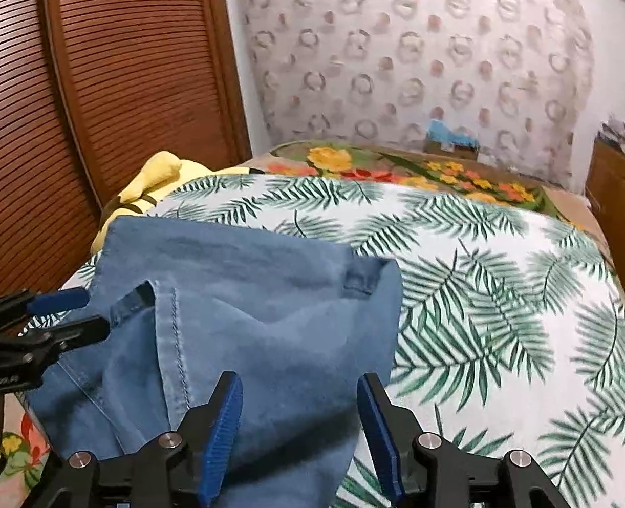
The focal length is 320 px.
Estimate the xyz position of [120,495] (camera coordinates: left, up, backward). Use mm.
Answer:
(49, -59, -52)

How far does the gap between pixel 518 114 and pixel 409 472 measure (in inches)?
79.17

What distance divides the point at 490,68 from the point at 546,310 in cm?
177.7

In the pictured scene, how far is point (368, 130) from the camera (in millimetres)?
1900

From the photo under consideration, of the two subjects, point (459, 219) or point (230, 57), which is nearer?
point (459, 219)

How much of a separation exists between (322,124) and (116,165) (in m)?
1.467

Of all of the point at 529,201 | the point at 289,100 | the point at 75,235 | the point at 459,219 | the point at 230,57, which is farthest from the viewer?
the point at 289,100

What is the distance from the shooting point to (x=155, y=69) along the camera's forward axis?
0.835 metres

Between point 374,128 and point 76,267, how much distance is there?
5.768 ft

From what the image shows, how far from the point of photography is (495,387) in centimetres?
18.8

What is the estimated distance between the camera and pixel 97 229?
79.6 cm

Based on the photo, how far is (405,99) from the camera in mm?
1699

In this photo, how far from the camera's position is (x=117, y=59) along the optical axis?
2.268 ft

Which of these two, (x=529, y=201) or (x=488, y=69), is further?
(x=488, y=69)

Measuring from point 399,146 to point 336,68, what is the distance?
625 millimetres

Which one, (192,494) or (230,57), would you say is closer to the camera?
(192,494)

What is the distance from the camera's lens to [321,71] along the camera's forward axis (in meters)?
1.764

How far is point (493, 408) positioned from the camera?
0.175 m

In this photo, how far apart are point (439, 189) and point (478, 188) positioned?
173 millimetres

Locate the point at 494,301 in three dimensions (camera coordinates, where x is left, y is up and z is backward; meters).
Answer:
(-0.167, -0.038, -0.256)

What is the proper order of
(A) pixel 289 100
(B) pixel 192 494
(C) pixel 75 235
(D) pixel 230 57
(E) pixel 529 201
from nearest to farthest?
(B) pixel 192 494, (C) pixel 75 235, (E) pixel 529 201, (D) pixel 230 57, (A) pixel 289 100

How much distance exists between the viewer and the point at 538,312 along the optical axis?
0.781 ft

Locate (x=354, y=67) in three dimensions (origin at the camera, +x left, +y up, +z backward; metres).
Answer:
(-0.257, 1.138, -1.688)
